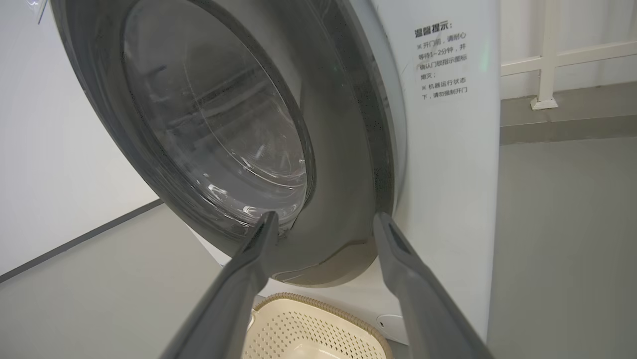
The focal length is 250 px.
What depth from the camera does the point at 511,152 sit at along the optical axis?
735mm

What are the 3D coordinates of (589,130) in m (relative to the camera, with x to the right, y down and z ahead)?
(0.766, -0.135, 0.651)

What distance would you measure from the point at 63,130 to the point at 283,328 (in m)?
1.519

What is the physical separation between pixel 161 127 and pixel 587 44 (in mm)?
1105

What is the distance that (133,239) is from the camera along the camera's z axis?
3.901ft

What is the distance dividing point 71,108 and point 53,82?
0.449ft

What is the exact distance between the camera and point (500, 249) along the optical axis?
1.663 ft

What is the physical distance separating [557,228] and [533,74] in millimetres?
532

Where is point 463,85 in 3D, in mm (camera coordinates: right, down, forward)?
(95, -61, 157)

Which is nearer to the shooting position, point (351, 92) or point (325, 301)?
point (351, 92)

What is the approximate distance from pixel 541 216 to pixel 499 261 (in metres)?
0.164

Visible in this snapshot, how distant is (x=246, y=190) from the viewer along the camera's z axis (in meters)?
0.400

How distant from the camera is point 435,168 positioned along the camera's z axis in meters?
0.200

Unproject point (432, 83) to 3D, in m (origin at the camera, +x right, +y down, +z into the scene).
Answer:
(0.078, -0.065, 0.165)

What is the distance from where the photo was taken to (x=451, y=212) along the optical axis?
0.711 feet

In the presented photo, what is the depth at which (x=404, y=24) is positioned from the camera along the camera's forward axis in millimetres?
153

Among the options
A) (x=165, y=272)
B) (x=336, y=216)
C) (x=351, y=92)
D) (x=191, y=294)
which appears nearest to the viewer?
(x=351, y=92)

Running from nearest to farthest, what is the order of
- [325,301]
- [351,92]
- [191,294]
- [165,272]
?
[351,92]
[325,301]
[191,294]
[165,272]

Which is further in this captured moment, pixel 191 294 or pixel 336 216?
pixel 191 294

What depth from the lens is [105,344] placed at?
677 millimetres

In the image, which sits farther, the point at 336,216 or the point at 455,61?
the point at 336,216

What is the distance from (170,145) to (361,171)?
0.356 m

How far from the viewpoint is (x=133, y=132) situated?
0.377 m
